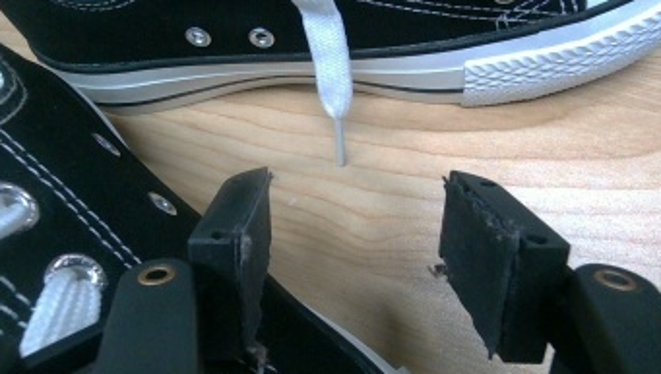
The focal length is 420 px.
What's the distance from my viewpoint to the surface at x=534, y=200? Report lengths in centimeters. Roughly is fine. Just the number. 14
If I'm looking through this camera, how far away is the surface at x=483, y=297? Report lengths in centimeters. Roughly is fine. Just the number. 8
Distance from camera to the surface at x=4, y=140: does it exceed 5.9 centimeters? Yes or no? yes
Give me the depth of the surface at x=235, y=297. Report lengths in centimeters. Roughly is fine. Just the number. 7
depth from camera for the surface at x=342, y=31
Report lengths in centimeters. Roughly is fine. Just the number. 12
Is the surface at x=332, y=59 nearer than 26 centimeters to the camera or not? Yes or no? yes
